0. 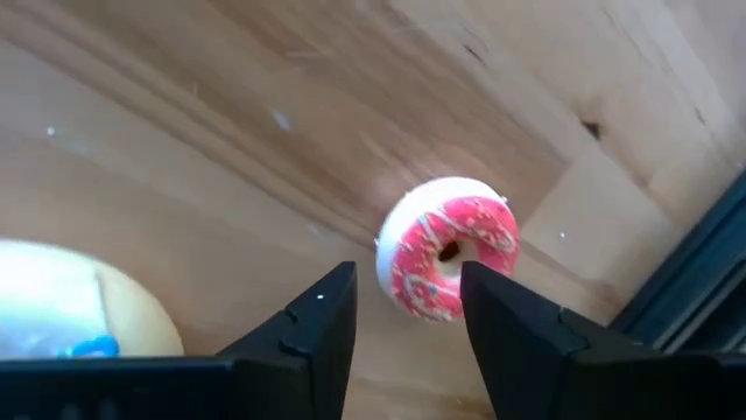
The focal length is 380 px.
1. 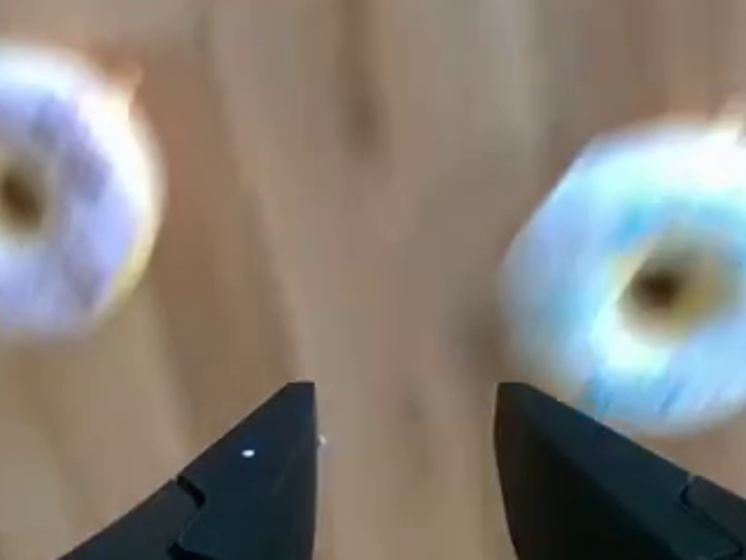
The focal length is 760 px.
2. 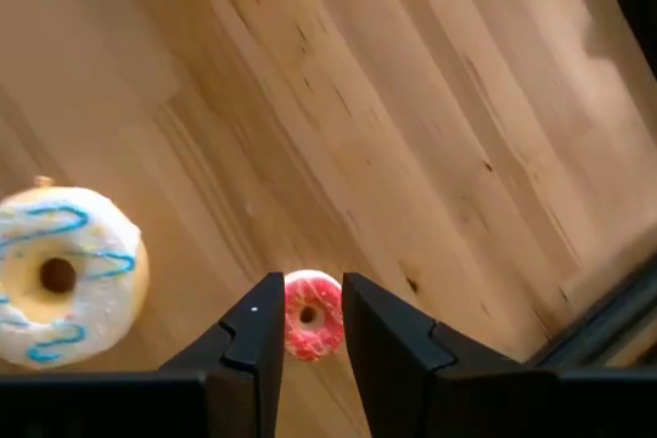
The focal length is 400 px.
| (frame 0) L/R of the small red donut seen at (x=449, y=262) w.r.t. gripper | right |
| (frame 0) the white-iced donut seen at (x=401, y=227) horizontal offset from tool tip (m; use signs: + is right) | -0.004 |
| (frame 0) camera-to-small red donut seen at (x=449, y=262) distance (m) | 0.126 |
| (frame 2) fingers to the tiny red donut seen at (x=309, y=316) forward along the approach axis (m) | 0.085 |
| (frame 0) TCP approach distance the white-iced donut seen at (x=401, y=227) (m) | 0.010 |
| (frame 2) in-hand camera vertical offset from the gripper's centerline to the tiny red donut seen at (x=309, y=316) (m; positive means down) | +0.068 |
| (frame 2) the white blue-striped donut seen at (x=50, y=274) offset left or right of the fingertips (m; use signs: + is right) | -0.119 |
